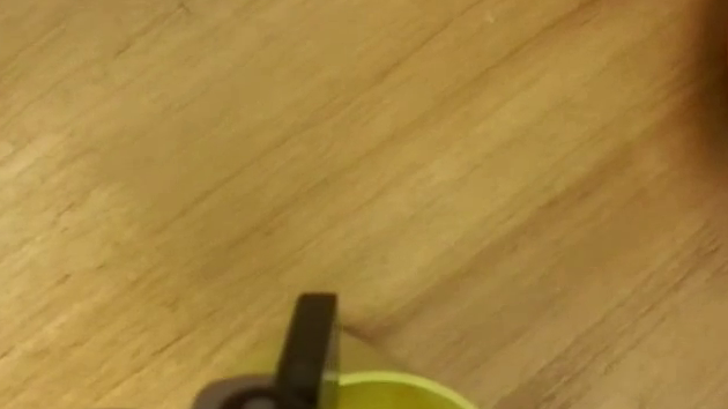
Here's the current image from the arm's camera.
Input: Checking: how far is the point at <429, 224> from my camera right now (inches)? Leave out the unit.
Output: 10.9
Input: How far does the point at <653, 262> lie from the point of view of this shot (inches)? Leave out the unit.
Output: 11.6
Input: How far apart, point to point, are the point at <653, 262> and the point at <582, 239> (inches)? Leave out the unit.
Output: 1.1
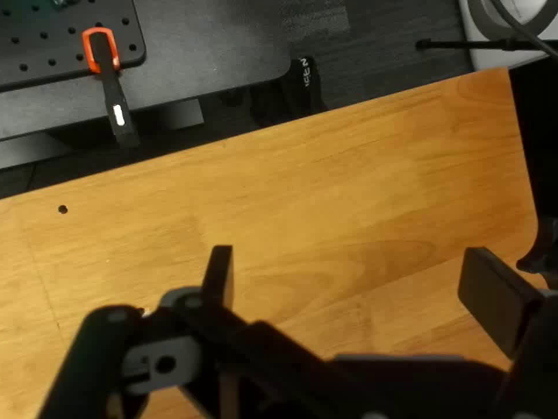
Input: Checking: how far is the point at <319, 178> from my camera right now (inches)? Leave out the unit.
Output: 19.5
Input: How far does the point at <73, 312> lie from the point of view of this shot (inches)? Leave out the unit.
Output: 16.9
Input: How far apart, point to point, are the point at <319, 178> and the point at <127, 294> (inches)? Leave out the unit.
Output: 9.7
